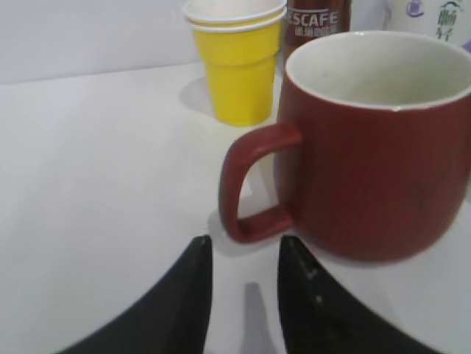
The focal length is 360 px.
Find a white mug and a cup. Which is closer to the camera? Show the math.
White mug: at (444, 20), depth ≈ 20.7 cm
Cup: at (370, 138), depth ≈ 12.7 cm
Compare the depths: 12.7 < 20.7
Answer: cup
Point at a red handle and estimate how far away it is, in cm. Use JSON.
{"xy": [262, 141], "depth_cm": 14.3}
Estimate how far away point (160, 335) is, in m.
0.07
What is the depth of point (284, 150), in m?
0.16
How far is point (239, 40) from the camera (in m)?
0.23
